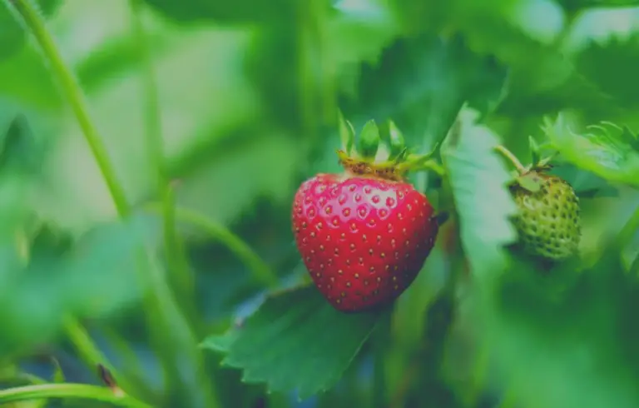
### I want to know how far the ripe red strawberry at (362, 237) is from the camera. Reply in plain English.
Seen from the camera, the ripe red strawberry at (362, 237) lies at a depth of 25.1 cm.

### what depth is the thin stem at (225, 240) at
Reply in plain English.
The camera is separated from the thin stem at (225, 240) by 33.3 cm.

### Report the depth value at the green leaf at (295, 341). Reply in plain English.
The range from the camera to the green leaf at (295, 341) is 26.7 cm.

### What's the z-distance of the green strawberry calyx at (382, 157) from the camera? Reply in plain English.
The camera sees the green strawberry calyx at (382, 157) at a depth of 26.3 cm.

